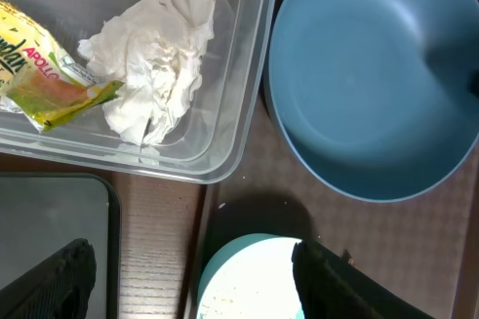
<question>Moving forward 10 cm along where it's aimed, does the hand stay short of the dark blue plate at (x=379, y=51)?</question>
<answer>yes</answer>
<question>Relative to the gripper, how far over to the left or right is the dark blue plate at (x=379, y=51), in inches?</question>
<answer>right: 6.9 in</answer>
